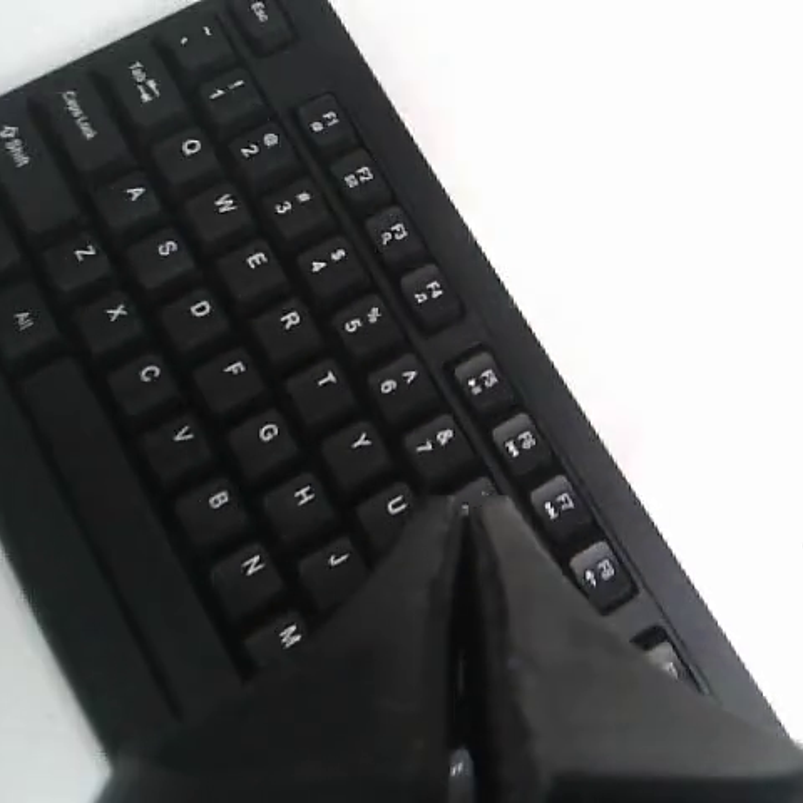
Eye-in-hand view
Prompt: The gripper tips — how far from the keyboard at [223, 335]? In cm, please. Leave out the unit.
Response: 12.2

